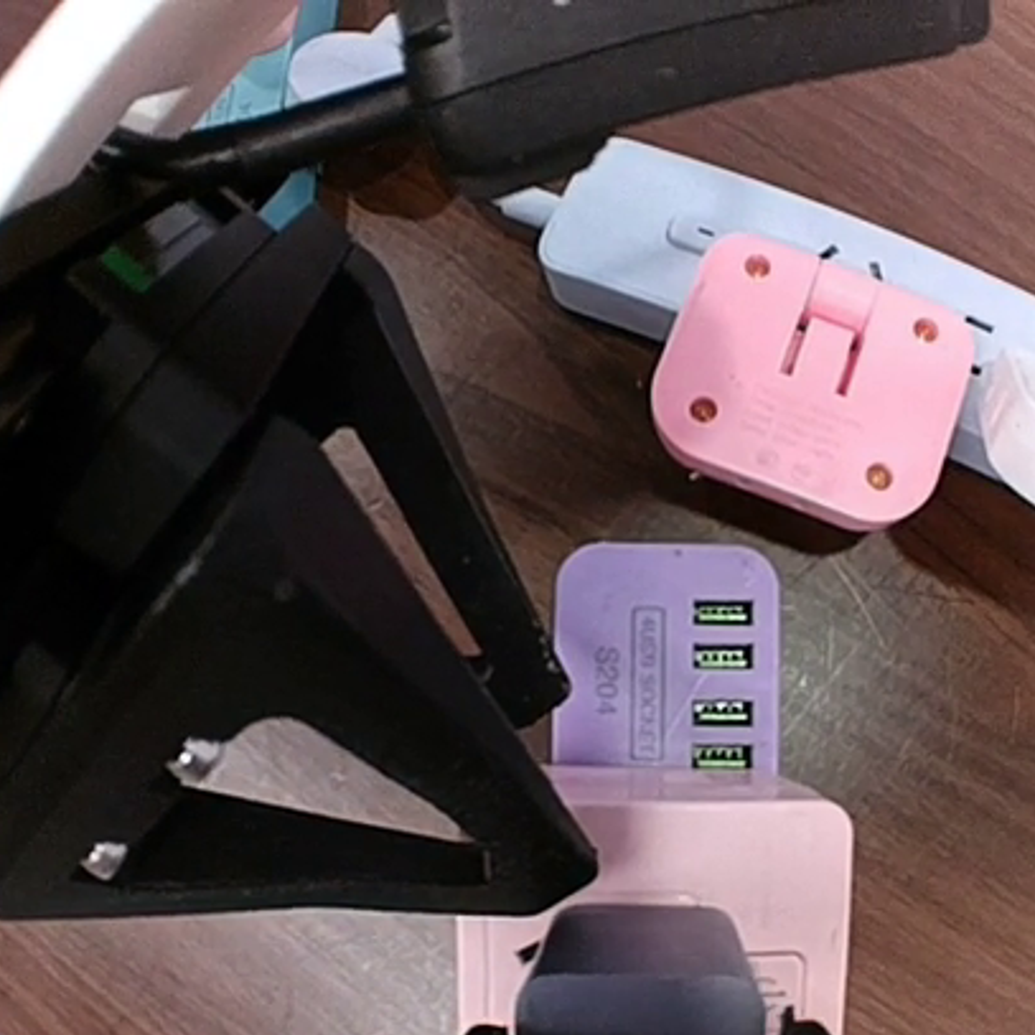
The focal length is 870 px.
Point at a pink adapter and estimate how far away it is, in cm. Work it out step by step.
Position in the image: (812, 382)
Edge pixels: (672, 331), (952, 438)
Size in pixels = √((952 − 672)² + (438 − 331)²) = 300 px
Physical size ≈ 6.5 cm
Distance = focal length × physical size / size in pixels = 870 × 6.5 / 300 = 18.9 cm
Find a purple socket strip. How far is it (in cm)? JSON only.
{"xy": [664, 629], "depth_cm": 18.5}
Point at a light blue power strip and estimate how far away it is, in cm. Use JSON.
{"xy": [258, 90], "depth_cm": 20.4}
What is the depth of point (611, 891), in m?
0.121
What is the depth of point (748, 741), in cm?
18.3
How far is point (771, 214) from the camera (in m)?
0.198
